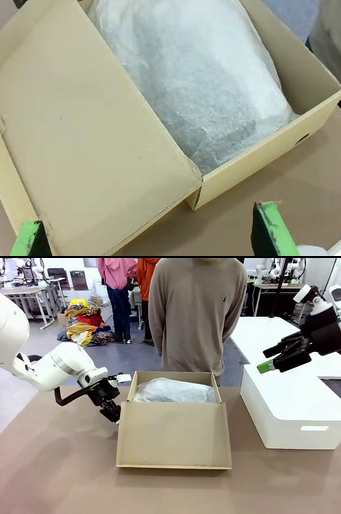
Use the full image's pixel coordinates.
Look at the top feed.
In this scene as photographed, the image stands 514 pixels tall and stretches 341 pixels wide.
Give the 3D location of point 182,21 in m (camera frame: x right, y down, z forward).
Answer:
(0.016, -0.141, 0.504)

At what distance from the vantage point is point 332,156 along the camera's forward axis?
1.592ft

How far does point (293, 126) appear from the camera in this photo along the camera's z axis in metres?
0.40

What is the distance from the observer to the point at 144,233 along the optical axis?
1.525 ft

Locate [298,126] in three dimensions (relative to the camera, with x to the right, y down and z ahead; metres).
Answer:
(0.138, -0.001, 0.405)

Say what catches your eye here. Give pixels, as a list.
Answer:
- open box (81, 140)

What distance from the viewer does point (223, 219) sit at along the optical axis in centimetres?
46.3

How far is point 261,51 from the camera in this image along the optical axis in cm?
48.3

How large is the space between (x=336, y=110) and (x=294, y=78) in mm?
91

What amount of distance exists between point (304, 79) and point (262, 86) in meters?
0.06

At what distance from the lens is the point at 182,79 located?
49.3cm

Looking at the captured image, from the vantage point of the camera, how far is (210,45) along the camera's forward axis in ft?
1.65

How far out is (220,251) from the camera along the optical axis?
0.44m

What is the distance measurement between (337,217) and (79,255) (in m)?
0.32
